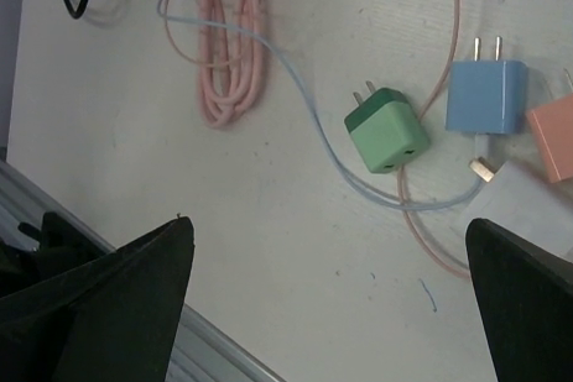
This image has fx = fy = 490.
Q: whats the distance gripper tips -> the white charger block near (515, 199)
Options: 4.9 cm | 8.7 cm | 2.7 cm | 15.5 cm
A: 15.5 cm
Q: Robot, how far forward along the gripper's pointing direction is the blue plug block near (488, 92) from your fingertips?
Options: 21.9 cm | 12.8 cm | 7.5 cm
A: 12.8 cm
Q: How far apart sideways are the gripper tips and the blue plug block near (488, 92), and in what direction?
Options: right: 8.8 cm | left: 8.8 cm
A: right: 8.8 cm
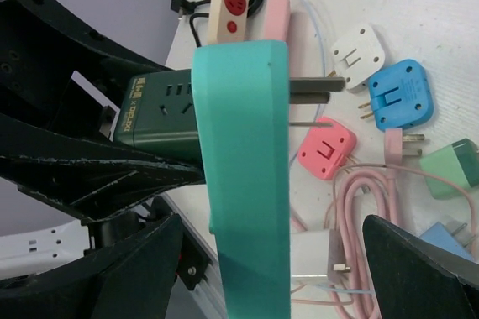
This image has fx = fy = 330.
Q: whats the distance gripper tips -> the green plug near (456, 163)
Options: 9.6 cm | 20.0 cm | 41.7 cm | 4.6 cm
A: 20.0 cm
Q: Robot, how far forward along the gripper's pointing direction is the white charger near (357, 52) from your fingertips?
Options: 13.1 cm | 25.7 cm | 50.4 cm
A: 25.7 cm
Q: How far apart sideways are the gripper tips and the white charger near (357, 52), and in what direction?
Options: left: 9.0 cm | right: 9.0 cm
A: right: 9.0 cm
